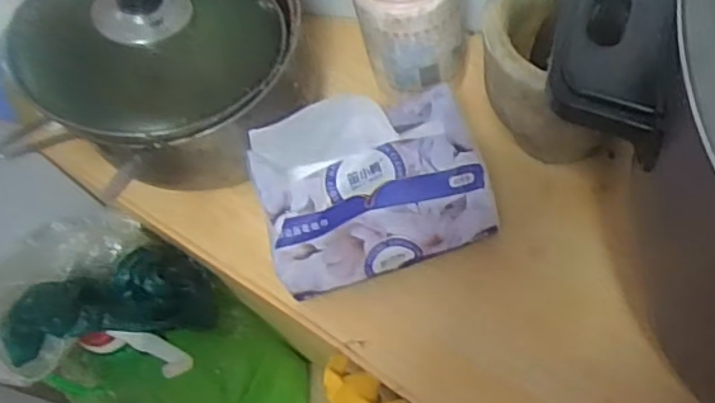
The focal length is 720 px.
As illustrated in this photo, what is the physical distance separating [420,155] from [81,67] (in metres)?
0.227

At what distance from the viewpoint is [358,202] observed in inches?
17.89

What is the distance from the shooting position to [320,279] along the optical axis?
0.474 meters

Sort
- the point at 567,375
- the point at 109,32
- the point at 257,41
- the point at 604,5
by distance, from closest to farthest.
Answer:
the point at 604,5 < the point at 567,375 < the point at 109,32 < the point at 257,41

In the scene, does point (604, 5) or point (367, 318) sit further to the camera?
point (367, 318)

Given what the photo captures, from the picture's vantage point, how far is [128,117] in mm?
521

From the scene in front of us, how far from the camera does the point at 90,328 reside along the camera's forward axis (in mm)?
810

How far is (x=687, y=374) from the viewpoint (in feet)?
1.249

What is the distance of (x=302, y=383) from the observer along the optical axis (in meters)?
1.205

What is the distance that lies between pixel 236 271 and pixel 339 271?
98 mm

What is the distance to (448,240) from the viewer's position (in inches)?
18.55

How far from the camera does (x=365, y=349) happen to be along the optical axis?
0.479 metres

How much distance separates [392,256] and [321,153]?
0.273ft

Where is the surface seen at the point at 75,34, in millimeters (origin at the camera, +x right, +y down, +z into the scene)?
(-174, -103, 506)

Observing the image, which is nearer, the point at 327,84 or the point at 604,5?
the point at 604,5

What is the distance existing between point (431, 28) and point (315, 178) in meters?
0.129

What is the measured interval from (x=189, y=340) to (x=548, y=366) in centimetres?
60.4

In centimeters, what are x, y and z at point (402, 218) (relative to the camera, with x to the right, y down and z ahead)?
(3.0, 1.1, 46.3)

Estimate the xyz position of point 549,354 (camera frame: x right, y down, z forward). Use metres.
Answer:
(0.122, 0.097, 0.439)

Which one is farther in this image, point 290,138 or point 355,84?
point 355,84

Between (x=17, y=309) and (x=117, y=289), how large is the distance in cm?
10.5

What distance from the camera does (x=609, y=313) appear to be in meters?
0.444

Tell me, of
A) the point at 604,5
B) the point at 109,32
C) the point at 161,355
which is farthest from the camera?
the point at 161,355
